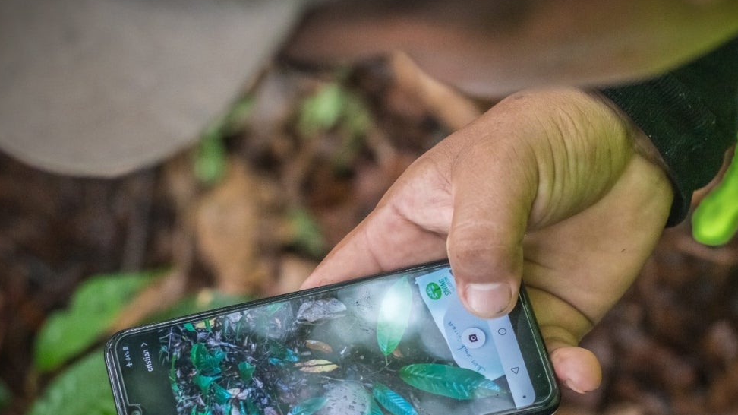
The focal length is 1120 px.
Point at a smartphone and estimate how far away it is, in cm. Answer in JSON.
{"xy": [319, 381], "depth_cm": 41.2}
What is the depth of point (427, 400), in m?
0.409
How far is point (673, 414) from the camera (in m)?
0.564
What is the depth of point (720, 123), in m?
0.406
